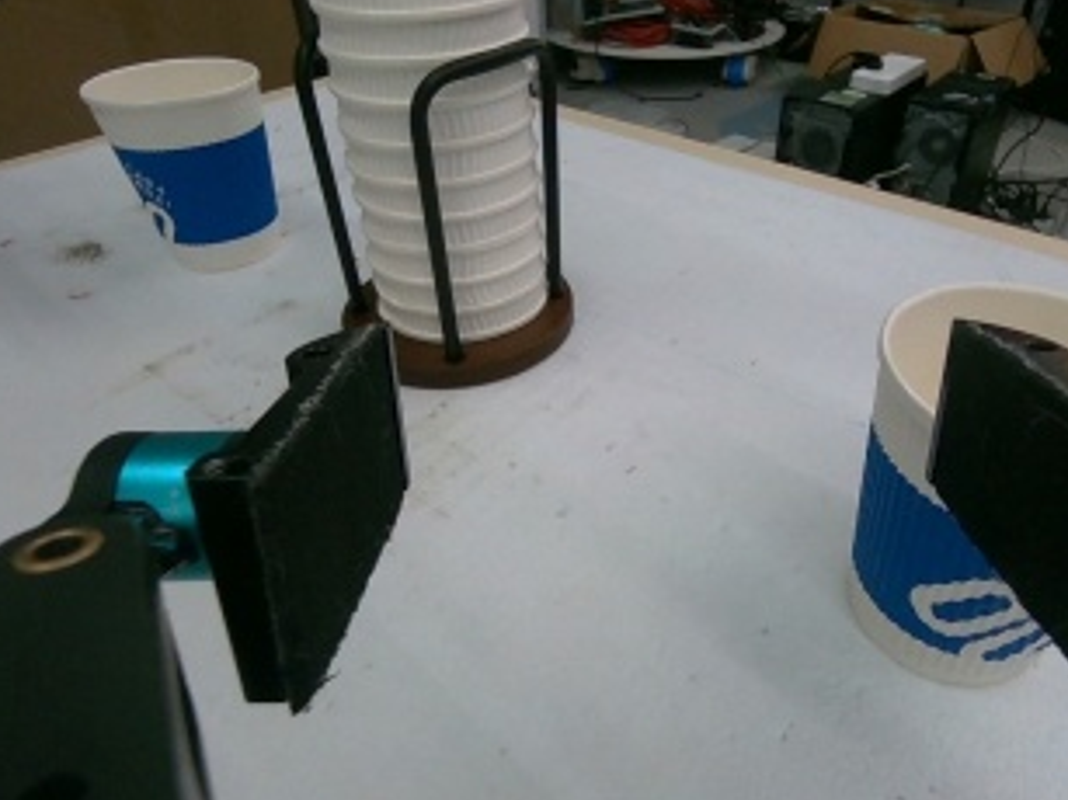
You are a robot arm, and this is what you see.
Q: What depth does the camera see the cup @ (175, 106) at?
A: About 13.5in
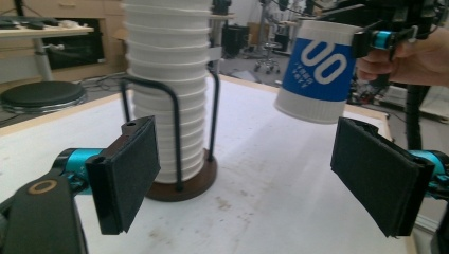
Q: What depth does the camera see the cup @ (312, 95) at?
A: About 8.6in
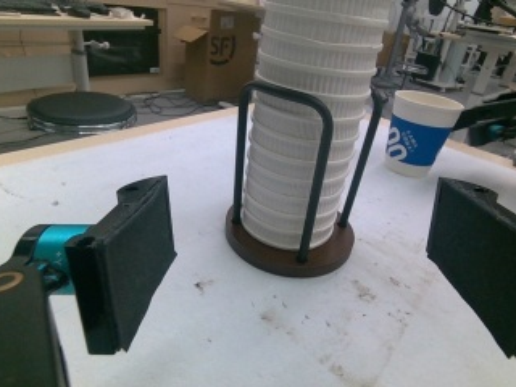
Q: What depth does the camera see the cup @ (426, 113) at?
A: About 15.4in
